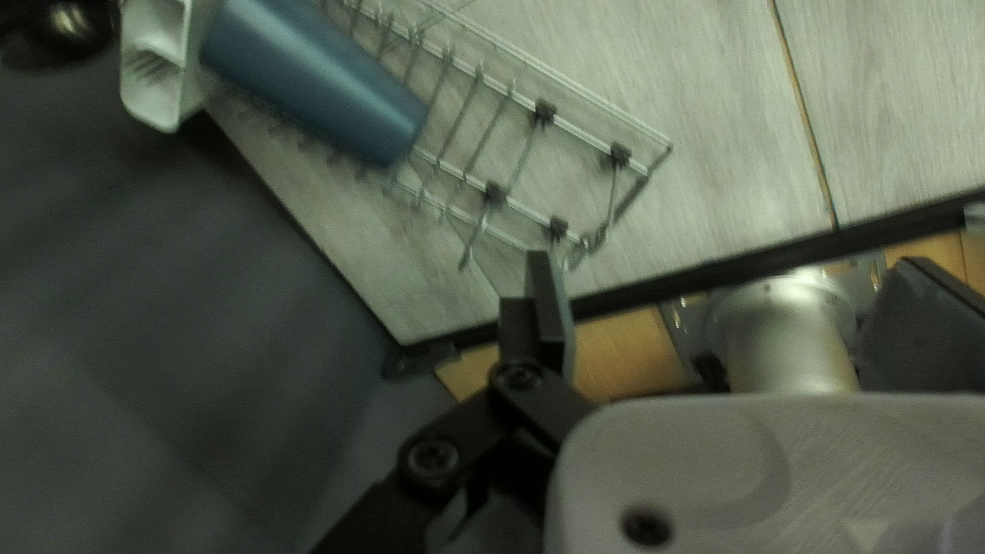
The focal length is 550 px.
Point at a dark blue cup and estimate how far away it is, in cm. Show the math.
Position in the image: (308, 74)
Edges: (291, 117), (343, 32)
Size in pixels = sqrt((343 - 291)^2 + (117 - 32)^2) = 100 px
Actual size ≈ 7.0 cm
Depth = focal length * actual size / size in pixels = 550 * 7.0 / 100 = 38.5 cm
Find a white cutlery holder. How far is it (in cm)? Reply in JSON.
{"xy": [154, 70], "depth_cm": 37.3}
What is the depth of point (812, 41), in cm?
37.6
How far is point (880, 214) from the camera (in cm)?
44.0
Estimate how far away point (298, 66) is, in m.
0.370
